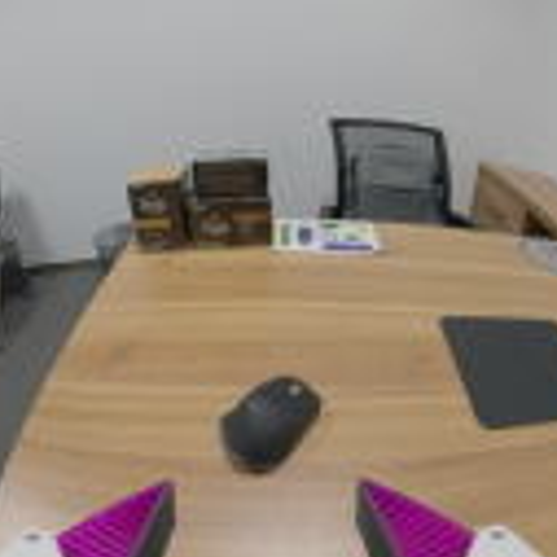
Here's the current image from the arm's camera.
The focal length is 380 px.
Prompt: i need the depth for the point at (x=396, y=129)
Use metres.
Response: approx. 1.24 m

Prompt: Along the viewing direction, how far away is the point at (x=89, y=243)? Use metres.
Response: approx. 2.06 m

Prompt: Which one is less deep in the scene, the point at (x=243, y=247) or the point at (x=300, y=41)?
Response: the point at (x=243, y=247)

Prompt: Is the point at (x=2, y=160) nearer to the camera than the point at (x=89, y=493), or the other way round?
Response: the point at (x=89, y=493)

